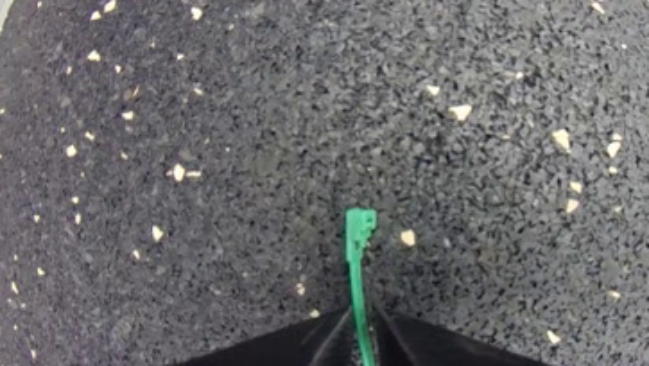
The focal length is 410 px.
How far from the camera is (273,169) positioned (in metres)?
0.123

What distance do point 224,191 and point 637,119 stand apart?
134 mm

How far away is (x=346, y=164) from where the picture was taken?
0.389ft

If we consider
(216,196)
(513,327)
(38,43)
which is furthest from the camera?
(38,43)

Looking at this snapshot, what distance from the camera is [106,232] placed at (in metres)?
0.136

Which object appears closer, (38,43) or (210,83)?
(210,83)

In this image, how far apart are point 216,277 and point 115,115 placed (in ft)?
0.237

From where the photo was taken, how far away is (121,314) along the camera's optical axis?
0.133 m

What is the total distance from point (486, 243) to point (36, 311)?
0.186m

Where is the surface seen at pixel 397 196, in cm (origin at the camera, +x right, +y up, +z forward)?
(2.1, -0.4, 11.5)

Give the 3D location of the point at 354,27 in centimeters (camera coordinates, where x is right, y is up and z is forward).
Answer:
(0.8, 4.9, 12.1)

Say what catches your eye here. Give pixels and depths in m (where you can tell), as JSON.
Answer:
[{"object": "single green cable tie", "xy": [359, 248]}, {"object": "speckled mat", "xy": [533, 121], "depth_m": 0.107}]

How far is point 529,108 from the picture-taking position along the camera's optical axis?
0.108 m

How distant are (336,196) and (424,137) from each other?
0.031 m

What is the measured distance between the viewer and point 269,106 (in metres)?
0.125

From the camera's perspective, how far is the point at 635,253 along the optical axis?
9.7 centimetres

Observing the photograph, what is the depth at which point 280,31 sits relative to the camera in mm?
126

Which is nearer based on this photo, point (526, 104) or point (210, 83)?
point (526, 104)
